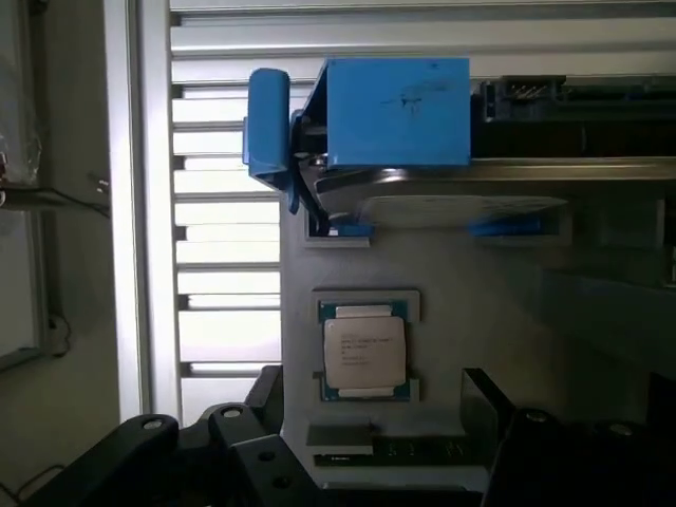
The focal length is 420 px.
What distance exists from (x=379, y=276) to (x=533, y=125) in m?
0.15

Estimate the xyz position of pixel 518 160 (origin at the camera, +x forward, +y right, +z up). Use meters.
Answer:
(0.079, 0.034, 0.019)

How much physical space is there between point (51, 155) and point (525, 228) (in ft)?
3.81

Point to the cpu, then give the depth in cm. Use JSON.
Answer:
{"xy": [364, 352], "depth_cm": 21.8}

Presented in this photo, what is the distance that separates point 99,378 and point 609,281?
1194mm

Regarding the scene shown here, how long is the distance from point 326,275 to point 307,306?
2.0 cm

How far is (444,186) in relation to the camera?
0.09 meters

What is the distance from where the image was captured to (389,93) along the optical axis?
2.88 inches

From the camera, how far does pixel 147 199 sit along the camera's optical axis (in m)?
0.24

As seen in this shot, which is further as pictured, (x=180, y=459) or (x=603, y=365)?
(x=603, y=365)

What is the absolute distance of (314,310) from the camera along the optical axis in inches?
8.70

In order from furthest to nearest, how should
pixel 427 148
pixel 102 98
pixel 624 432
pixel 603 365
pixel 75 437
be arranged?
pixel 75 437 → pixel 102 98 → pixel 603 365 → pixel 624 432 → pixel 427 148

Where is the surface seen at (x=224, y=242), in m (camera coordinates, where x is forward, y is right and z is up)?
(0.240, -0.065, 0.009)

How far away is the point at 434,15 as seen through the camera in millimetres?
229

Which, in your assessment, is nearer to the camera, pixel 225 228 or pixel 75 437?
pixel 225 228

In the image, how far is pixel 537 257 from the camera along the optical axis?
22.5 cm

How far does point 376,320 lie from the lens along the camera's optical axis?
0.22 meters

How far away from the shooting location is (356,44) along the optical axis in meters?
0.23
